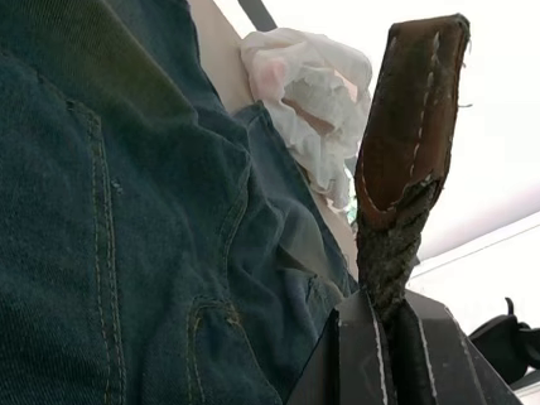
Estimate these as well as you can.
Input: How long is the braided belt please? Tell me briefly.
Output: About 5.1cm.
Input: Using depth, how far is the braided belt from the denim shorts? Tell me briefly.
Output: approx 14.1cm
